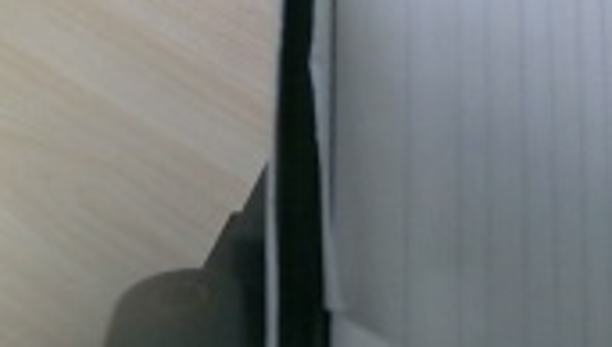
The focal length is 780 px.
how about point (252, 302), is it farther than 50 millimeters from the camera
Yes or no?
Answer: Yes
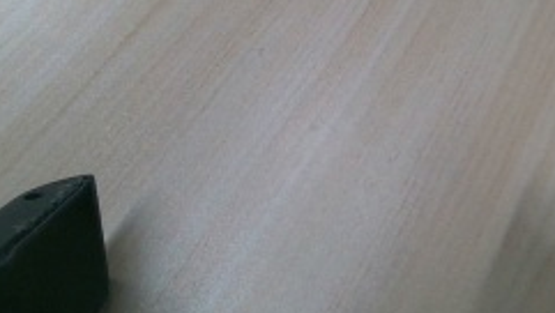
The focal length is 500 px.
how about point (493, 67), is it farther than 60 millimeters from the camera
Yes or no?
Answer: Yes
